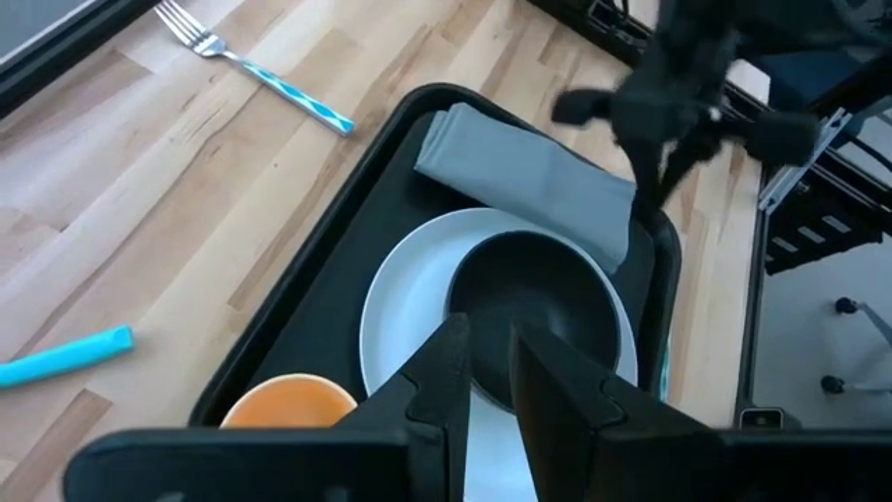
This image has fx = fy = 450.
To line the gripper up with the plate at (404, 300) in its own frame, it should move 5.2 cm to the left and 12.2 cm down.
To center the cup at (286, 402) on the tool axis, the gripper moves 11.2 cm to the left and 12.6 cm down.
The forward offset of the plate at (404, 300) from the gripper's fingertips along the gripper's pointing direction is 27.4 cm.
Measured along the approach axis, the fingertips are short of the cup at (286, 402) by 13.6 cm.
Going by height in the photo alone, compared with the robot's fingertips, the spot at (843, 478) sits lower.
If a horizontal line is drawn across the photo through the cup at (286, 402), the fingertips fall above it.
